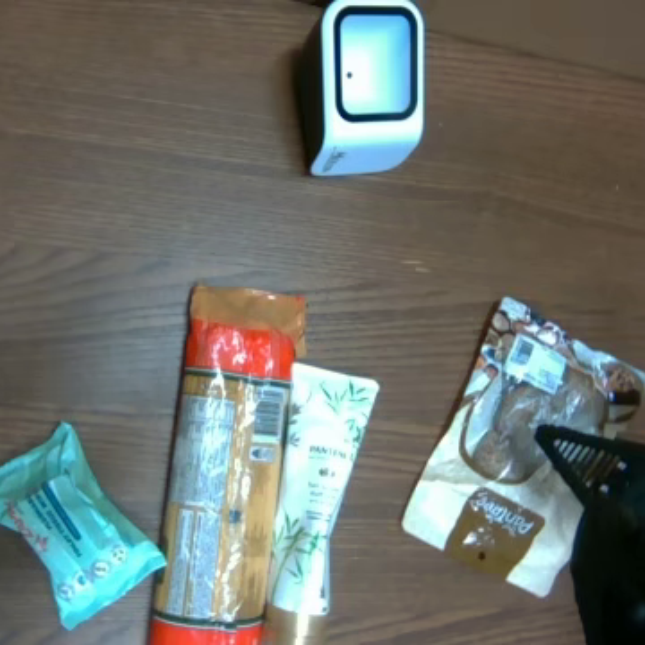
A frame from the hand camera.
I need to move sideways to line up with the green packet, and the move is 5.6 inches left.
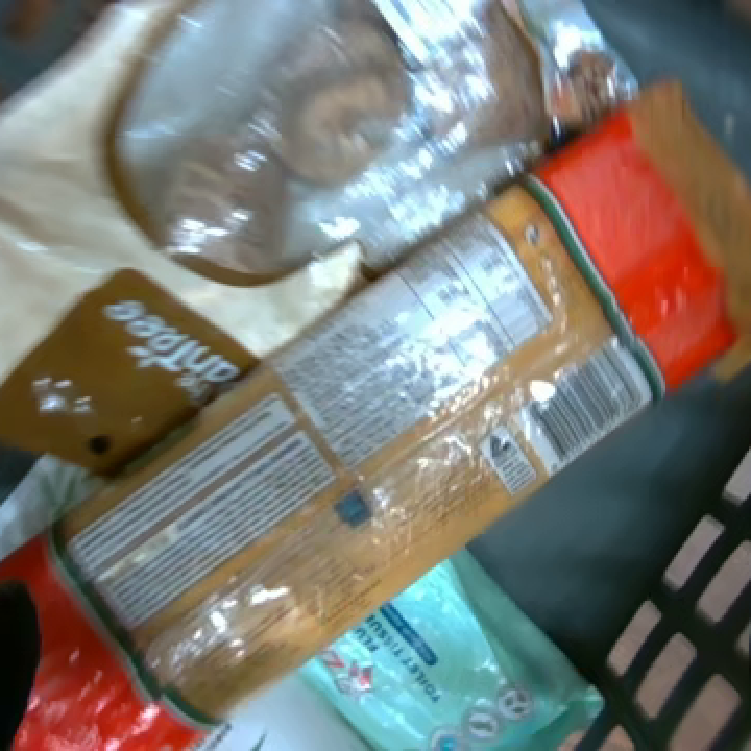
I need to move sideways to line up with the green packet @ x=449, y=679, and the move is 0.9 inches right.
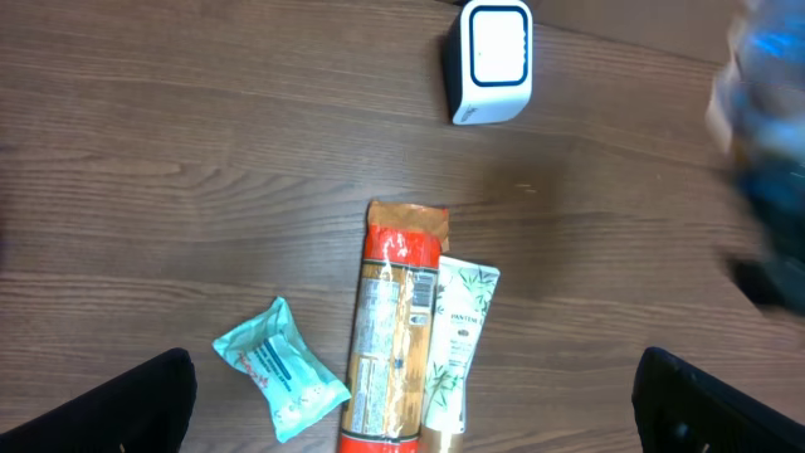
I need to move sideways to line up with the green packet, and the move is 5.5 inches left.
